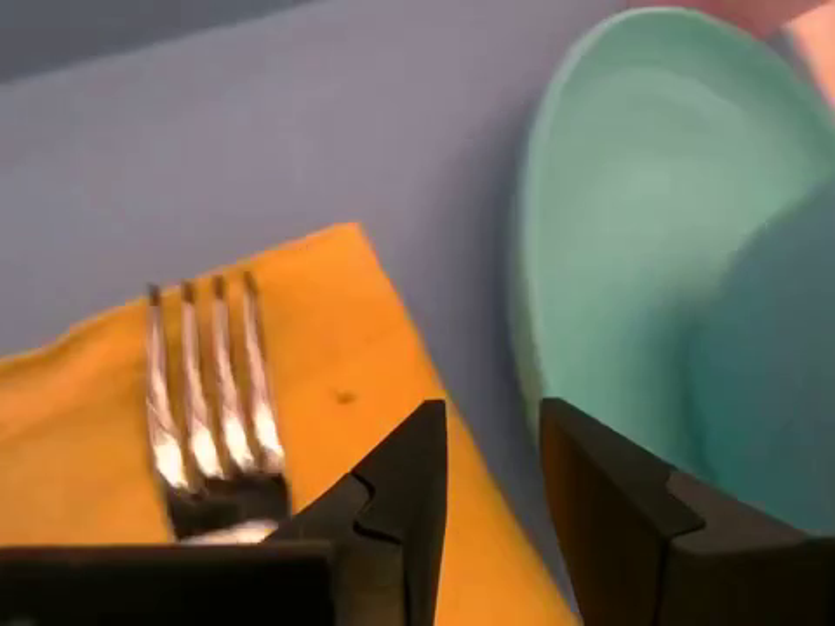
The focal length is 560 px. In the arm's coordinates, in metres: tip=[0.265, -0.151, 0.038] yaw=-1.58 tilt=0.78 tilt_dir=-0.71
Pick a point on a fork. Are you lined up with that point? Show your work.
Fork: at (206, 400)
Where the gripper would land if lowered straight down: (377, 424)
Offset right in the picture ~ -0.044 m
Offset up in the picture ~ 0.005 m
Picture right, in the arm's axes = (cos(yaw), sin(yaw)) = (cos(-1.58), sin(-1.58)) = (-0.009, -1.000)
Picture up, in the arm's axes = (-sin(yaw), cos(yaw)) = (1.000, -0.009)
Move = offset right * picture right + offset up * picture up = -0.044 * (-0.009, -1.000) + 0.005 * (1.000, -0.009) = (0.005, 0.044) m
New position = tip + move = (0.265, -0.151) + (0.005, 0.044) = (0.270, -0.107) m
Distance to move = sqrt(0.005**2 + 0.044**2) = 0.044 m
Lined up (within 0.02 m)? 0.044 >= 0.02, so no
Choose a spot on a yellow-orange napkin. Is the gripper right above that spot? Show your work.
Yellow-orange napkin: at (16, 454)
Where the gripper would land if lowered straight down: (377, 424)
Offset right in the picture ~ -0.077 m
Offset up in the picture ~ -0.007 m
Picture right, in the arm's axes = (cos(yaw), sin(yaw)) = (cos(-1.58), sin(-1.58)) = (-0.009, -1.000)
Picture up, in the arm's axes = (-sin(yaw), cos(yaw)) = (1.000, -0.009)
Move = offset right * picture right + offset up * picture up = -0.077 * (-0.009, -1.000) + (-0.007) * (1.000, -0.009) = (-0.006, 0.077) m
New position = tip + move = (0.265, -0.151) + (-0.006, 0.077) = (0.259, -0.074) m
Distance to move = sqrt((-0.006)**2 + 0.077**2) = 0.077 m
Lined up (within 0.02 m)? 0.077 >= 0.02, so no
